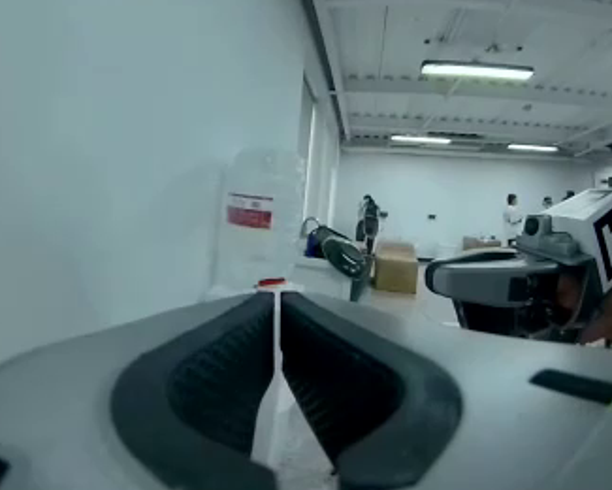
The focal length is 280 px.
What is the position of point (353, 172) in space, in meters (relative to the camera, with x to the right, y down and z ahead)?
(0.879, -1.290, 5.081)

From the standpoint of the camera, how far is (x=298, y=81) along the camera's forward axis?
1979mm

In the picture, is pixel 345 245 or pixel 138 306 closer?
pixel 138 306

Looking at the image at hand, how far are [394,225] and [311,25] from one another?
407.4 centimetres

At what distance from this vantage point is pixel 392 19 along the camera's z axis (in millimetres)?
2062

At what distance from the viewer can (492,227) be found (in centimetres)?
516.4

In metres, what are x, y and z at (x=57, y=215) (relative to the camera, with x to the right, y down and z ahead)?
(-0.448, -0.023, 0.412)

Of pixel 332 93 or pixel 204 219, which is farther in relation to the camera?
pixel 332 93

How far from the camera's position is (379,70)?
3185 mm

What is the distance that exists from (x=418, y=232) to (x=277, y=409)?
16.582 ft

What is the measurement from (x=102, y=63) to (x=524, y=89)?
4575mm

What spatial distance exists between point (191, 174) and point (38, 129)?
49.5 cm

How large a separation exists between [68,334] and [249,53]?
120.6 centimetres

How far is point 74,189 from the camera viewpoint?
0.434m

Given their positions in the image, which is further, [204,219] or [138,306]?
[204,219]

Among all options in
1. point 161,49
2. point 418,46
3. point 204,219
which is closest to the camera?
point 161,49

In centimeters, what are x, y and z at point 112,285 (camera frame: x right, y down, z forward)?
(-43.3, 11.6, 58.3)

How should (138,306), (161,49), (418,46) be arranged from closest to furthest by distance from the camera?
(161,49), (138,306), (418,46)

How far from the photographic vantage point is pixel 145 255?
0.679m

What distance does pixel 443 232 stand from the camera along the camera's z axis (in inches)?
211.90

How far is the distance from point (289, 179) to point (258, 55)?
29.21 inches

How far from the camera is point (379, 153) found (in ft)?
17.136

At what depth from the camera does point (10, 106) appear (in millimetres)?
265
